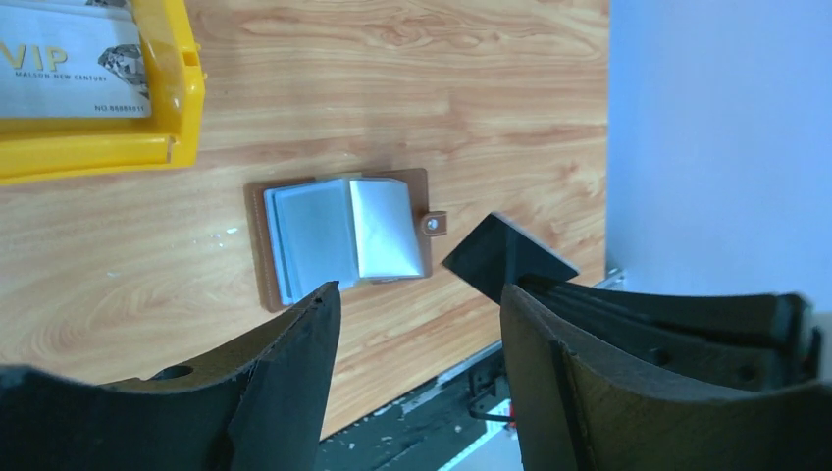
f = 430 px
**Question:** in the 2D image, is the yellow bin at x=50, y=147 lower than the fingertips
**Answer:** no

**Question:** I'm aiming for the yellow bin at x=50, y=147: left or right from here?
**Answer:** left

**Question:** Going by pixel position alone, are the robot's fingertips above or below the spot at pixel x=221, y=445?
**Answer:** above

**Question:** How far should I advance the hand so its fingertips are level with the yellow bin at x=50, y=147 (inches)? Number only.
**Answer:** 3.5

